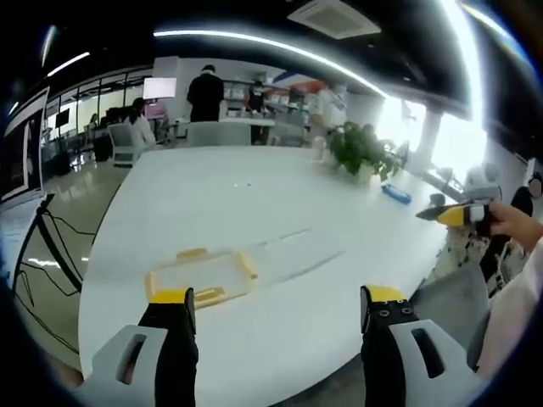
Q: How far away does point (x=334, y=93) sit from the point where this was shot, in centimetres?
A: About 145.7 centimetres.
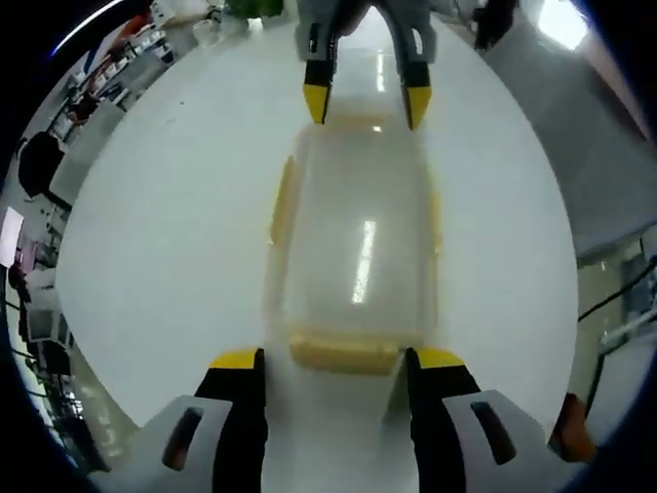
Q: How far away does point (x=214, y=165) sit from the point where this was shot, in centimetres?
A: About 18.7 centimetres.
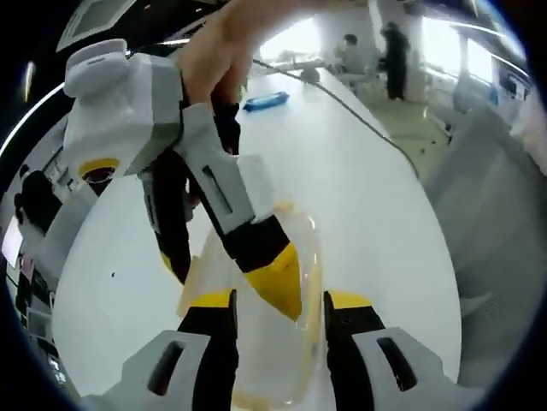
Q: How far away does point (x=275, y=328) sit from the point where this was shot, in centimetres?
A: About 16.1 centimetres.
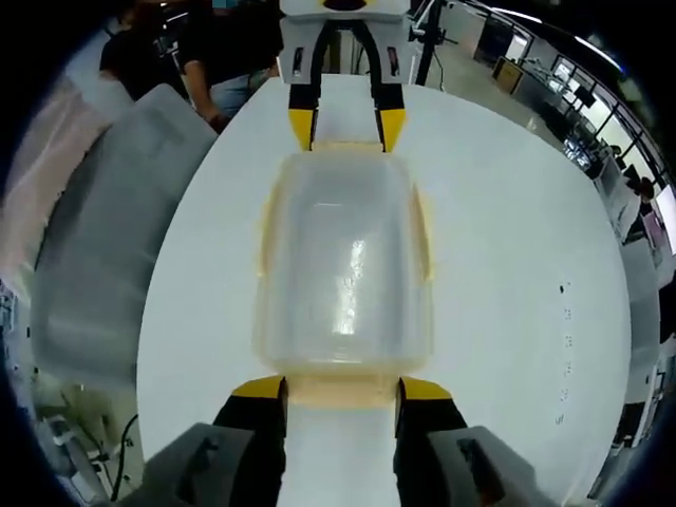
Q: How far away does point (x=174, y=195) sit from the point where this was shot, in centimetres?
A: About 27.9 centimetres.
